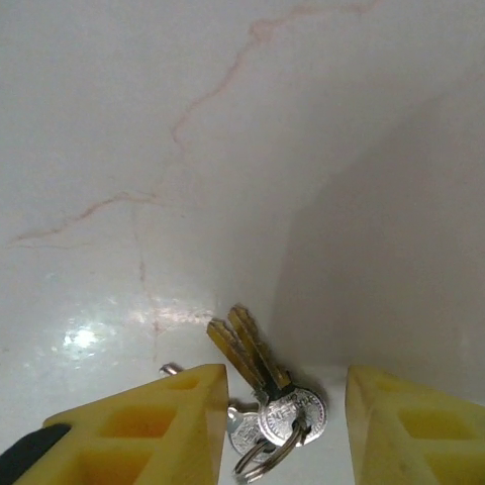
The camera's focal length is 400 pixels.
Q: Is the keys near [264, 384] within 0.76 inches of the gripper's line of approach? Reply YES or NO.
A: YES
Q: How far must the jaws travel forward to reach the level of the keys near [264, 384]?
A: The keys near [264, 384]: 7 millimetres.
